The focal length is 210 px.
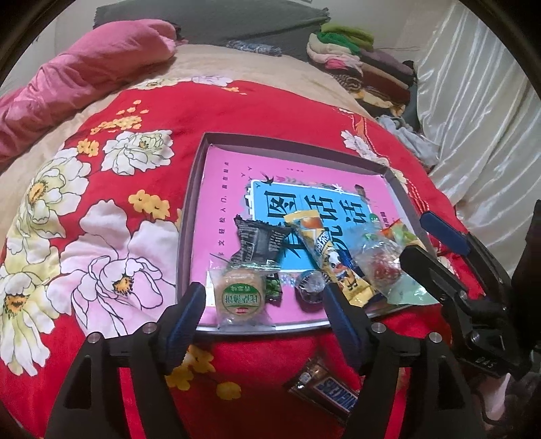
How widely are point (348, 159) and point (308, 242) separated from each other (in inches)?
7.16

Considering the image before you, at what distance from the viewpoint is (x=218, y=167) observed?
236 millimetres

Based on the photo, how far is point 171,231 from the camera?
0.561 feet

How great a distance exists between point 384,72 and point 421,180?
1.493 m

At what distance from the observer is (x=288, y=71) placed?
793 millimetres

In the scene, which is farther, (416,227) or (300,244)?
(416,227)

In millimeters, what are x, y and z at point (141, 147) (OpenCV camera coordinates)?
(-158, -106, 213)

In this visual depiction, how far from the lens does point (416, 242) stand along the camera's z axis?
18.1cm

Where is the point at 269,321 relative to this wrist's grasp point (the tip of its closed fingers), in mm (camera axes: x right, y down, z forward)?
(2, 31, 13)

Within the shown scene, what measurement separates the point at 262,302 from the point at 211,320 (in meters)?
0.045

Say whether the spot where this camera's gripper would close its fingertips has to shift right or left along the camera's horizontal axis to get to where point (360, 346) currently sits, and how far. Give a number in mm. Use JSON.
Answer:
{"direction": "right", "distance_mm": 36}

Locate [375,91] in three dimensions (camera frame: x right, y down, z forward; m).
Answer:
(0.863, -1.115, 1.217)

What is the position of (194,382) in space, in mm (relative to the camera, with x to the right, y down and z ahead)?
(-50, 105, 111)

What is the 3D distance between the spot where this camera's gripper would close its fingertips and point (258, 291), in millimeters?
9

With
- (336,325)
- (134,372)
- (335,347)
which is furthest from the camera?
(335,347)

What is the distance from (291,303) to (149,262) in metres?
0.129

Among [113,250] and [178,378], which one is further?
[113,250]

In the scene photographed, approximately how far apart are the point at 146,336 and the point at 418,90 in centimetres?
206.3

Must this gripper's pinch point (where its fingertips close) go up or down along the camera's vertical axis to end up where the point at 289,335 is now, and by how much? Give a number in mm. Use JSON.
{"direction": "down", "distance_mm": 44}

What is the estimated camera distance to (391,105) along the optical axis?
1.255 meters

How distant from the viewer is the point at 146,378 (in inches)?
1.80

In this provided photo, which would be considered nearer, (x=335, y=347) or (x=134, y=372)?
(x=134, y=372)

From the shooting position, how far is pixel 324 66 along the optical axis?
1.167 metres

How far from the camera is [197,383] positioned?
0.365 feet

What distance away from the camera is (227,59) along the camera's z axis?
732 millimetres

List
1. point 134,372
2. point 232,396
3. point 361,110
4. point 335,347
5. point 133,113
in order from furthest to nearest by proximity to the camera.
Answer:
point 361,110, point 133,113, point 335,347, point 232,396, point 134,372

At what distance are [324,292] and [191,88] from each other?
0.482m
